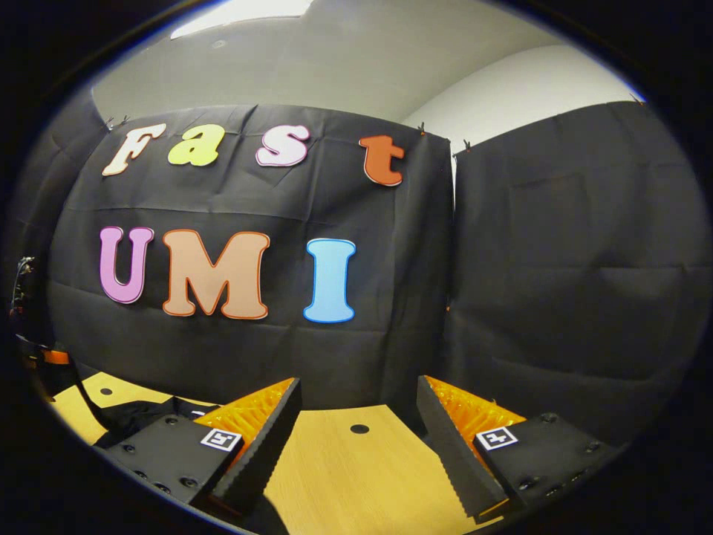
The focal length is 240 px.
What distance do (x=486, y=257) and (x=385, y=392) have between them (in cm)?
68.8

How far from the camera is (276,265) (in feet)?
2.39

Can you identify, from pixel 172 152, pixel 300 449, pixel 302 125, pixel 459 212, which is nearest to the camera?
pixel 300 449

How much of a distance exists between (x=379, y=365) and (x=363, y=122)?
3.705 feet

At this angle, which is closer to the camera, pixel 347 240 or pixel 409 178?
pixel 347 240

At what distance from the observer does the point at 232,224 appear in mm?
697

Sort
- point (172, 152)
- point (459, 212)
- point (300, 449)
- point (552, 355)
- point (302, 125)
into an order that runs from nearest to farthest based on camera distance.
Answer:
point (300, 449)
point (552, 355)
point (172, 152)
point (302, 125)
point (459, 212)

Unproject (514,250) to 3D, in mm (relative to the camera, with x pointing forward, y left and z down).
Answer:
(760, -573, -87)

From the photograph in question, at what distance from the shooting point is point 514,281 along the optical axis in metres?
0.73

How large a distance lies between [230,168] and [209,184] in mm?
101

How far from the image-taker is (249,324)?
0.67 metres

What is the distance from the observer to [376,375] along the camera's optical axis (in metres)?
0.75

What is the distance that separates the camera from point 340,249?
800mm

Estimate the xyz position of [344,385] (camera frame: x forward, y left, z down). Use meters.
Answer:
(0.710, 0.037, 0.430)

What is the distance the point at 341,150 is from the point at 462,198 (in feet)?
1.98

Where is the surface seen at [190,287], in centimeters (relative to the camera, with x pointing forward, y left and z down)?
(62.5, 50.9, 5.5)

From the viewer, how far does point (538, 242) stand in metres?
0.67

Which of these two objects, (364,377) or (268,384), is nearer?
(268,384)

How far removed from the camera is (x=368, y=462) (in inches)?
15.37

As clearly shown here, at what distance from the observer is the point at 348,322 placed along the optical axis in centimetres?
76.2

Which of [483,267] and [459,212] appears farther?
[459,212]

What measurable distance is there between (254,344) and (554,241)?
3.410 feet

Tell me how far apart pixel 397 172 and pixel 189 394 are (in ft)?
3.99
